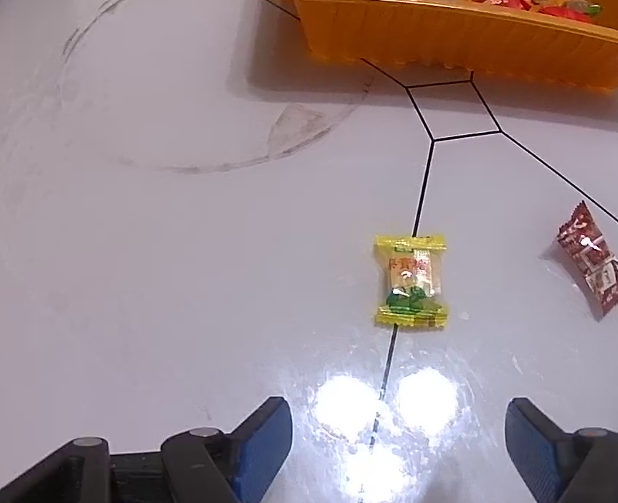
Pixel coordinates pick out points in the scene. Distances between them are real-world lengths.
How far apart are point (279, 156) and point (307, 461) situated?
15.6 cm

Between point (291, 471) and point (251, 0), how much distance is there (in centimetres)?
31.2

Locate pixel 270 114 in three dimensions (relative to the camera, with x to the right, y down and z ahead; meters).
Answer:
(-0.023, -0.077, 0.297)

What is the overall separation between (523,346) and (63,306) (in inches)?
8.55

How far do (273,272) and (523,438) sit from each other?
0.500ft

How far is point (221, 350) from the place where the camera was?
0.228m

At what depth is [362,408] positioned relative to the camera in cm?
21.5

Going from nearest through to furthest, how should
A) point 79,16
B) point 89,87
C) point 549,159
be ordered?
1. point 549,159
2. point 89,87
3. point 79,16

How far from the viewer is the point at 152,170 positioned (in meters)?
0.276

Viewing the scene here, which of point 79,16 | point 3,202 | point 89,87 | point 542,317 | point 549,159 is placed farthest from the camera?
point 79,16

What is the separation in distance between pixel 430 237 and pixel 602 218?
109 millimetres

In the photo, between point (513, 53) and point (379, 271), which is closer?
point (379, 271)

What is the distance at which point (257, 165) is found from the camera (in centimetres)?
27.9

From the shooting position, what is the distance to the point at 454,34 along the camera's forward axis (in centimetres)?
28.5

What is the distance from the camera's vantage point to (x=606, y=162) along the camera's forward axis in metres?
0.289

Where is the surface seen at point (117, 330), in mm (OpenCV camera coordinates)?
(-88, 34, 231)

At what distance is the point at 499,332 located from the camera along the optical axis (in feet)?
0.764

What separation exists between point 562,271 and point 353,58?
180 mm

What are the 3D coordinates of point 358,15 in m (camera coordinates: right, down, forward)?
(0.023, -0.132, 0.277)

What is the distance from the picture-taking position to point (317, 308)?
238 mm

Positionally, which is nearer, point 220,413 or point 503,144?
point 220,413

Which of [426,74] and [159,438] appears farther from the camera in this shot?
[426,74]

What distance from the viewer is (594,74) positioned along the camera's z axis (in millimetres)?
305
